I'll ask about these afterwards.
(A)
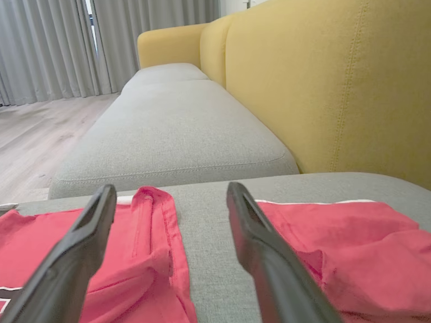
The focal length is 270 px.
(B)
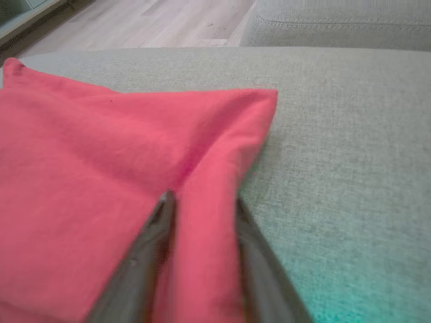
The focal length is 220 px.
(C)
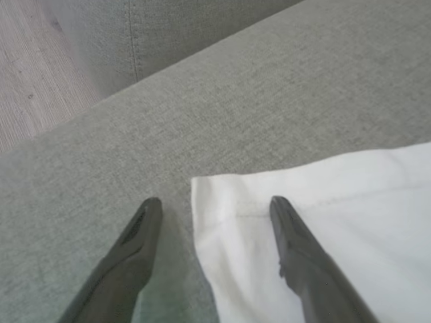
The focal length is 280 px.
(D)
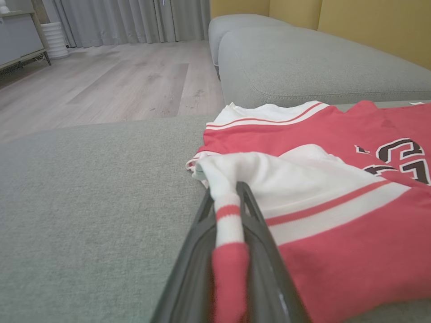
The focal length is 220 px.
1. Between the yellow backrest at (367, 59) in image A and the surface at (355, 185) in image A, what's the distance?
approximately 21.9 cm
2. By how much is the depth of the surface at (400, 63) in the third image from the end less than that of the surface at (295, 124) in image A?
50.2 cm
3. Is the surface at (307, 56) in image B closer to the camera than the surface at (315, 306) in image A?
no
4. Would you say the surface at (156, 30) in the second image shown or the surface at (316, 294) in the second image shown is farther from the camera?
the surface at (156, 30) in the second image shown
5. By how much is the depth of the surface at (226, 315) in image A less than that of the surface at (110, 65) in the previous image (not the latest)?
7.9 cm
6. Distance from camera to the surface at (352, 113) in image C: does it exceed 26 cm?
no
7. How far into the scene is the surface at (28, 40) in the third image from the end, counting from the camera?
approximately 170.7 cm
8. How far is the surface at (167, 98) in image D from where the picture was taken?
approximately 140.9 cm
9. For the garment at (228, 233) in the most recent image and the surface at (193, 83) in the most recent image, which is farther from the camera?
the surface at (193, 83) in the most recent image
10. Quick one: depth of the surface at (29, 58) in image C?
approximately 60.9 cm
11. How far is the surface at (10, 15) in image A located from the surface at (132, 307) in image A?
approximately 403.4 cm
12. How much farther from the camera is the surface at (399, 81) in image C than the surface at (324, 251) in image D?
3.5 cm
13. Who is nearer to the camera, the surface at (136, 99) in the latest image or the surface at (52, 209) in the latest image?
the surface at (52, 209) in the latest image
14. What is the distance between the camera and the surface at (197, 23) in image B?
approximately 120.7 cm
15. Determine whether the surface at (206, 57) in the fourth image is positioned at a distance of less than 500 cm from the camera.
yes
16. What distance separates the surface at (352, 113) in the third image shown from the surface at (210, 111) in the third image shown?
approximately 6.5 cm
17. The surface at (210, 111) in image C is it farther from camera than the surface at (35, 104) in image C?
no
